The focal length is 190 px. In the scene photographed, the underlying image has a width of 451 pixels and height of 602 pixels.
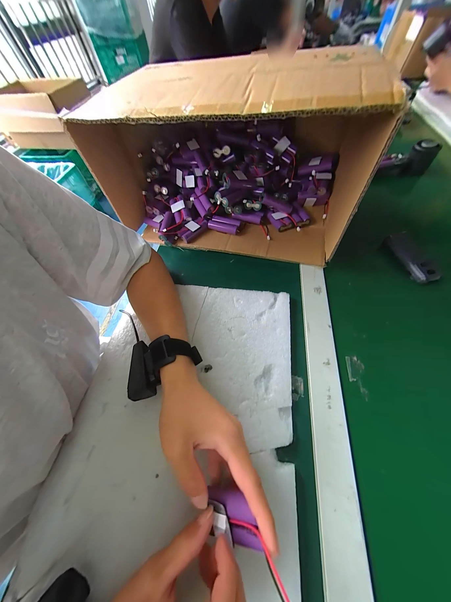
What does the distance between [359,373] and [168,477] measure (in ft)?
0.90

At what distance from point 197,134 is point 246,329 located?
1.434ft

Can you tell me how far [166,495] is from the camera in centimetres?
20.6

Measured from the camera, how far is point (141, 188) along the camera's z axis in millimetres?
433

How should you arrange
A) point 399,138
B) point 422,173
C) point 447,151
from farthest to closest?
1. point 399,138
2. point 422,173
3. point 447,151

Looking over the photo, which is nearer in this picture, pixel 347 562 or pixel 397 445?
pixel 347 562

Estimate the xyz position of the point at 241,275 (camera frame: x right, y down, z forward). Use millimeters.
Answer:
(30, -47, 358)

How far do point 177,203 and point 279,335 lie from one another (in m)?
0.35

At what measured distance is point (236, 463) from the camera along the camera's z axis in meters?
0.16

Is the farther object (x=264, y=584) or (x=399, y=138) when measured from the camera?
(x=399, y=138)

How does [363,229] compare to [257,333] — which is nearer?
[257,333]

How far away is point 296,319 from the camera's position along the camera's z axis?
307mm

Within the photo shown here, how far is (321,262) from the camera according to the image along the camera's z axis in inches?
13.99

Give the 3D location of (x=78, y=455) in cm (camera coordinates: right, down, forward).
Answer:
(-17.5, 18.4, 22.7)

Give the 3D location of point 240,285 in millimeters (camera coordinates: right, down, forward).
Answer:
(26, -28, 338)

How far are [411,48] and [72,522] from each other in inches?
68.38

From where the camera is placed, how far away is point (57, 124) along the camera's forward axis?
4.354 ft

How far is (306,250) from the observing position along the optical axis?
1.228ft

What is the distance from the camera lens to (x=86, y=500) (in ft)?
0.67

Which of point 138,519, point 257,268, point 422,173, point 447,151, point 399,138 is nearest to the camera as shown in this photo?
point 138,519

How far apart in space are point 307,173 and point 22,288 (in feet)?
1.67

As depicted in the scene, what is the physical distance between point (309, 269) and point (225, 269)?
15.7 centimetres

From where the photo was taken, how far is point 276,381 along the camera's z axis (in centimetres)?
25.5
